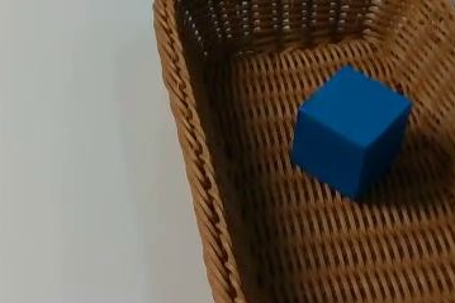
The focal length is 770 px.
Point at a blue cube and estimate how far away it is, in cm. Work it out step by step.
Location: (352, 122)
Edge pixels: (319, 179), (378, 82)
Apparent size = √((378 - 319)² + (179 - 82)²) = 114 px
Physical size ≈ 7.0 cm
Distance = focal length · physical size / apparent size = 770 · 7.0 / 114 = 47.3 cm
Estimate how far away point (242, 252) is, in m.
0.45
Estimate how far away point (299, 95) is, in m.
0.54
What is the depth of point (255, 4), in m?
0.55
